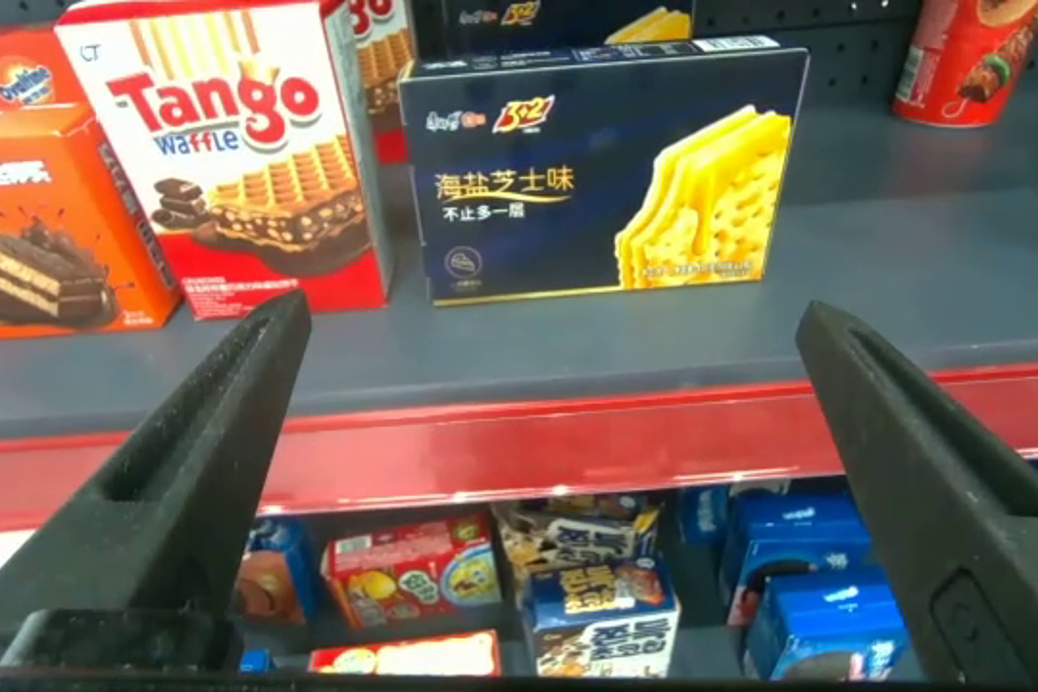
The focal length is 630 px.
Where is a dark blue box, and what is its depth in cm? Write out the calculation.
Pixel: (604, 173)
Endpoints: (414, 185), (789, 155)
Span in the image = √((789 − 414)² + (185 − 155)²) = 376 px
Physical span ≈ 14.9 cm
Depth = focal length × physical span ÷ span in the image = 630 × 14.9 ÷ 376 = 25.0 cm
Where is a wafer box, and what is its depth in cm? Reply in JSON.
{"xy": [220, 154], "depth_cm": 23.1}
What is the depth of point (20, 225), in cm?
25.5
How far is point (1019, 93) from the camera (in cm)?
44.5
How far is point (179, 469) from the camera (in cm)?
8.3
